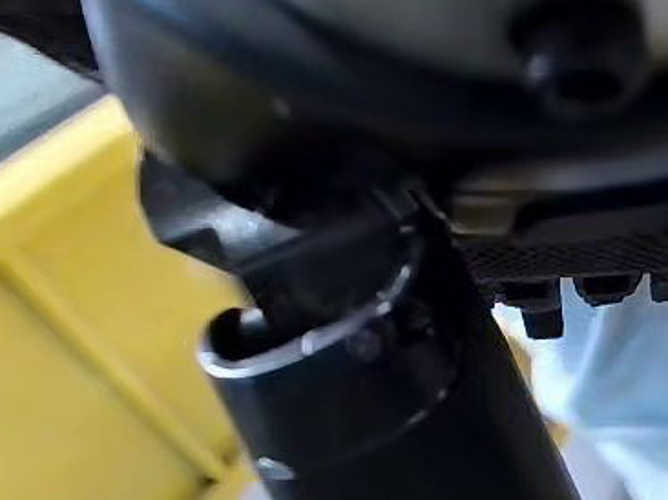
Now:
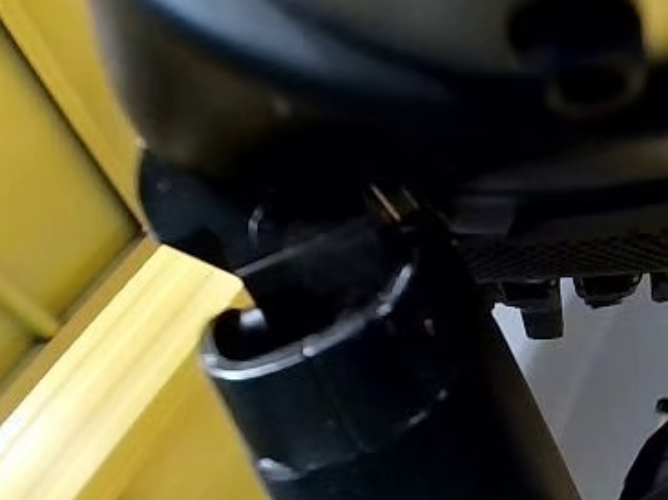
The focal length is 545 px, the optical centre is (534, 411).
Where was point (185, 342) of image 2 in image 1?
hidden
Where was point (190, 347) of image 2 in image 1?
hidden
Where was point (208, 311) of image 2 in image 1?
hidden
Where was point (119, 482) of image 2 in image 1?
out of view
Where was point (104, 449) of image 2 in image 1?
out of view
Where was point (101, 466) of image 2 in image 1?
out of view
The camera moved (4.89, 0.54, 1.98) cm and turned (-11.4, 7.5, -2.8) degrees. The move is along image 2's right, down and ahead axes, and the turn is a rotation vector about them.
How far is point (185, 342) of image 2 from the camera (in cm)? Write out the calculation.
Match in image 1: hidden, so can't triangulate
Depth ~ 27.0 cm
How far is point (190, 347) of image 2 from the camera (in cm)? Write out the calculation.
Match in image 1: hidden, so can't triangulate
Depth ~ 27.0 cm
